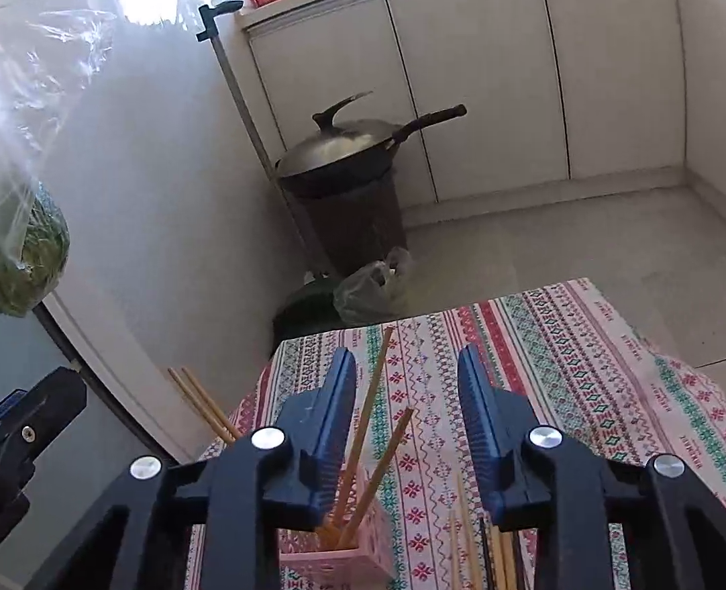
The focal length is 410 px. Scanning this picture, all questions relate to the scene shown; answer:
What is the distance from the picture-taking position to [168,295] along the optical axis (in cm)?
67.1

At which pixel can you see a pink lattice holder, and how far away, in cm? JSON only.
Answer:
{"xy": [349, 557], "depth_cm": 23.8}

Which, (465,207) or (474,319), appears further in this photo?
(465,207)

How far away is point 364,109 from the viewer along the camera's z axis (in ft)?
3.446

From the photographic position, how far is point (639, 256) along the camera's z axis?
86.2 centimetres

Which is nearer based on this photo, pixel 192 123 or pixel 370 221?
pixel 192 123

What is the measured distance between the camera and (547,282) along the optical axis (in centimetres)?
91.3

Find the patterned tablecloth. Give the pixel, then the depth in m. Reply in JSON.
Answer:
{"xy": [583, 386], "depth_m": 0.377}

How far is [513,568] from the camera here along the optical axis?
266 mm

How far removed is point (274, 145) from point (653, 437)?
44.11 inches

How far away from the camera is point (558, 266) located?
3.088ft

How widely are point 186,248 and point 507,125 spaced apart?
0.865 m

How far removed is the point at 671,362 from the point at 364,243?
76.4 cm

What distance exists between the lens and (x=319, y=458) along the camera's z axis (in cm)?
8.4

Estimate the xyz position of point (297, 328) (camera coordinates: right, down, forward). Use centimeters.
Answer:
(-16.0, 8.2, 100.0)

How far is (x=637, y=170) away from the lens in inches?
39.54

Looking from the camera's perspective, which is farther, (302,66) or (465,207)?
(465,207)

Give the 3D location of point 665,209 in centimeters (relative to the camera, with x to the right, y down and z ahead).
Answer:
(87.7, -23.6, 95.1)

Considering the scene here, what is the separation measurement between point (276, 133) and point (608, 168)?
0.993 metres
